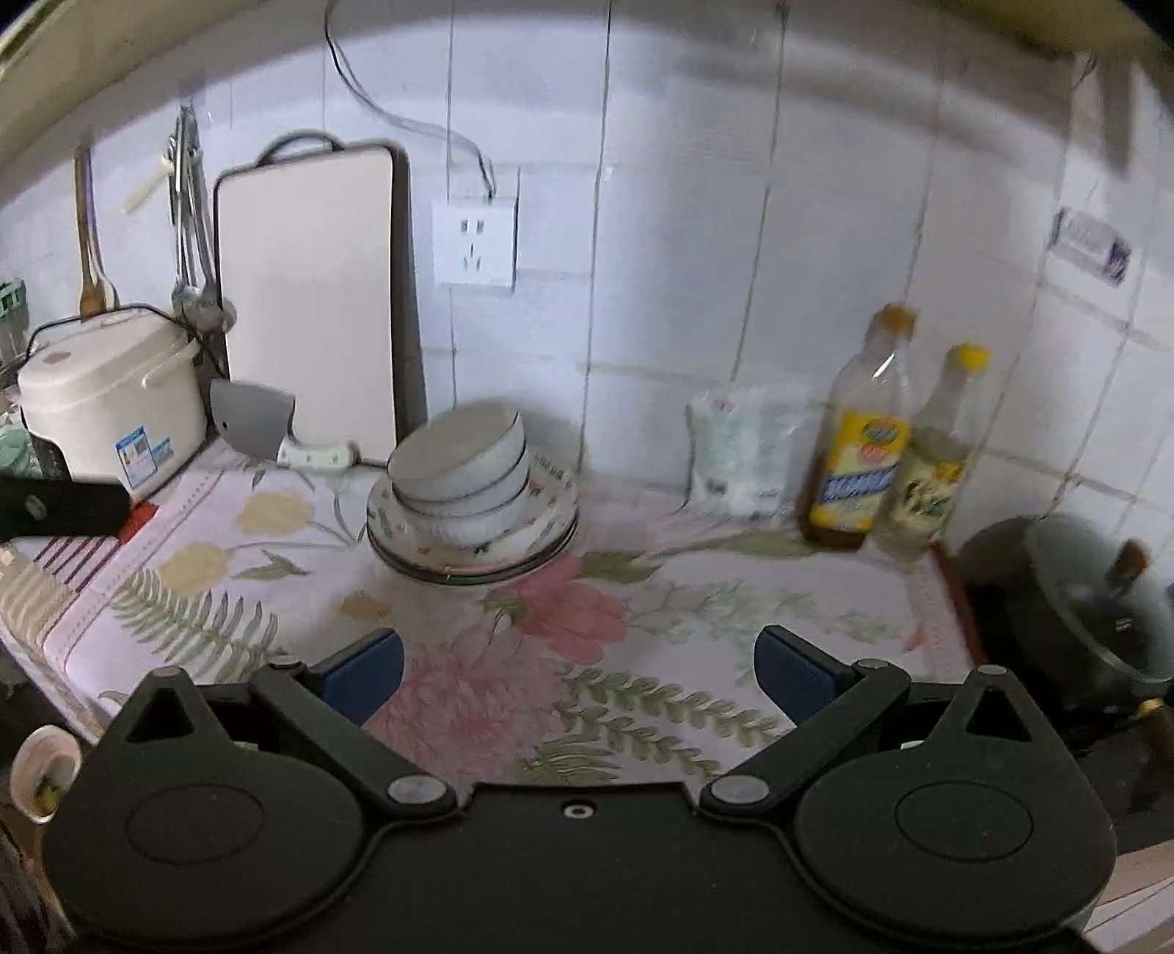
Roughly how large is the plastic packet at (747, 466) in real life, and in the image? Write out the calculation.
True size ≈ 13.5 cm
Edges: (747, 518), (749, 387)
Size in the image = sqrt((749 - 747)^2 + (518 - 387)^2) = 131 px
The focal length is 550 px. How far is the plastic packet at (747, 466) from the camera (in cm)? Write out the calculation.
Distance = focal length * true size / size in the image = 550 * 13.5 / 131 = 56.7 cm
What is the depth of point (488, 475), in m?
0.426
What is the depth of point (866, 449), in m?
0.474
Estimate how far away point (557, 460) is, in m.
0.640
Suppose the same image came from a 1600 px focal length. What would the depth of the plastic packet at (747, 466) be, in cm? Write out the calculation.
Distance = focal length * true size / size in the image = 1600 * 13.5 / 131 = 164.9 cm
